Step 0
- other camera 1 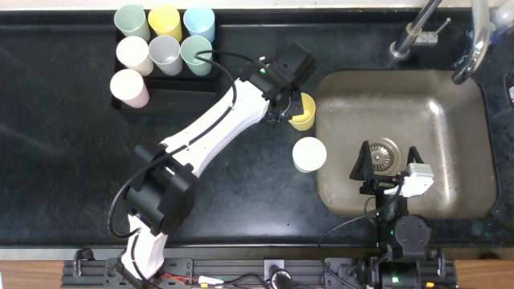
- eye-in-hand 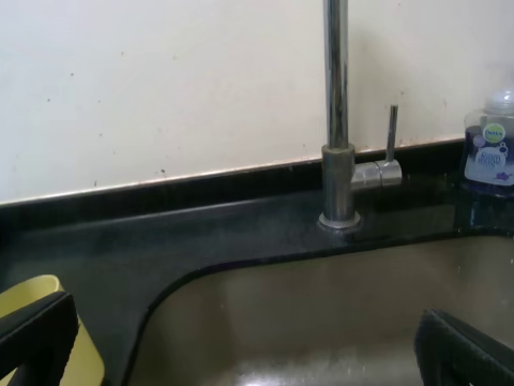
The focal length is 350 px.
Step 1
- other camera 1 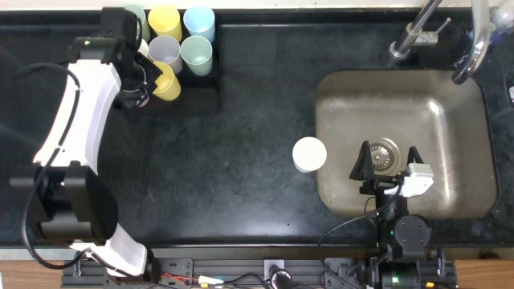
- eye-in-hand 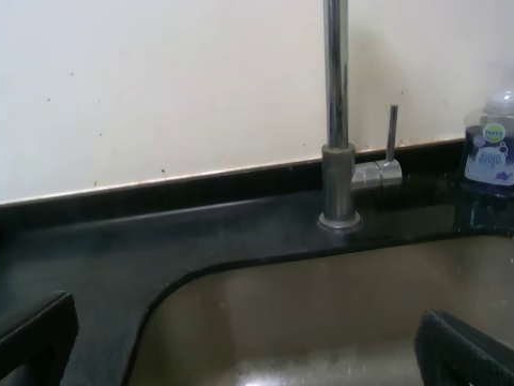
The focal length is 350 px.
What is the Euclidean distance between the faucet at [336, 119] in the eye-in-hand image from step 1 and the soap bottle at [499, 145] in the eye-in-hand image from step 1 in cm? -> 21.5 cm.
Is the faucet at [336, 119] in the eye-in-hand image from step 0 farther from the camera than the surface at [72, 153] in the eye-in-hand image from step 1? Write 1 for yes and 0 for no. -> 0
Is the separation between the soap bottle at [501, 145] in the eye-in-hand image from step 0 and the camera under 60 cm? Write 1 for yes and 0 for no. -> 1
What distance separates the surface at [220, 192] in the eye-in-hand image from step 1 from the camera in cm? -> 49.9 cm.
